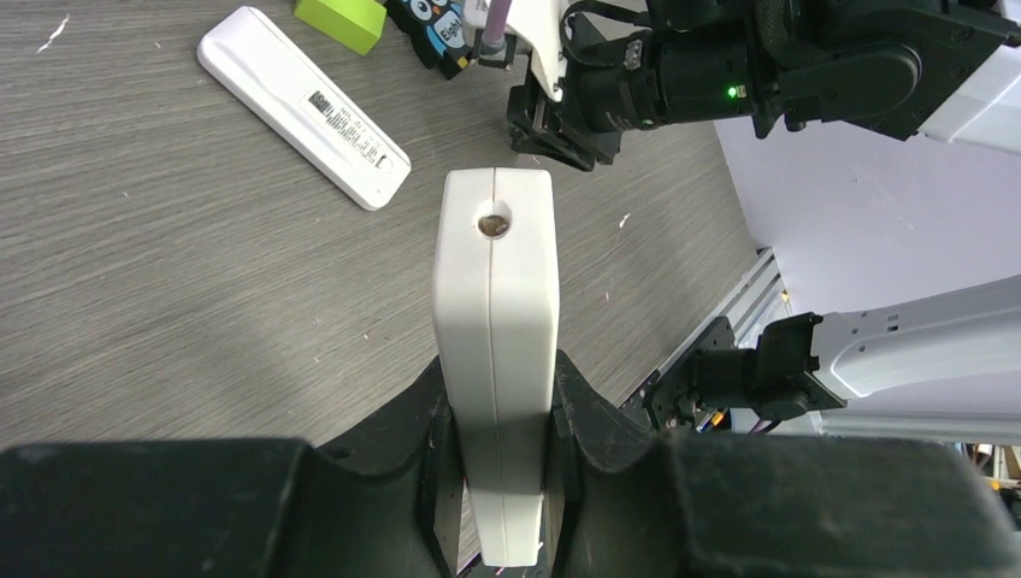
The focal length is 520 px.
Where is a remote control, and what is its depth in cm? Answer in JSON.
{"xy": [497, 278], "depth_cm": 8.0}
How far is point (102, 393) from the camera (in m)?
0.239
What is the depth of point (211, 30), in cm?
28.0
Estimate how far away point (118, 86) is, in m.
0.261
